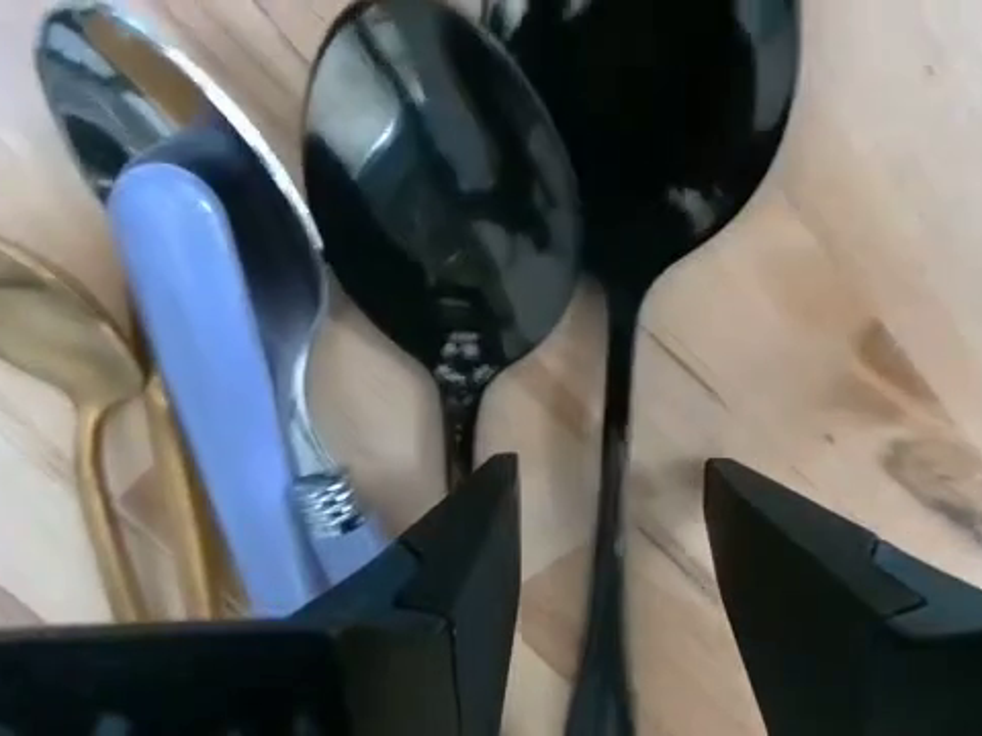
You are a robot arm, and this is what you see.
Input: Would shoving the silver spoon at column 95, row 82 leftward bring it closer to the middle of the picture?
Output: no
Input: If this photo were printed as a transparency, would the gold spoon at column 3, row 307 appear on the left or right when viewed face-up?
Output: left
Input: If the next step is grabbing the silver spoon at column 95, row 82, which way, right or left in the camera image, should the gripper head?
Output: left
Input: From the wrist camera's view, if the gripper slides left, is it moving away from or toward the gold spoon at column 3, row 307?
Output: toward
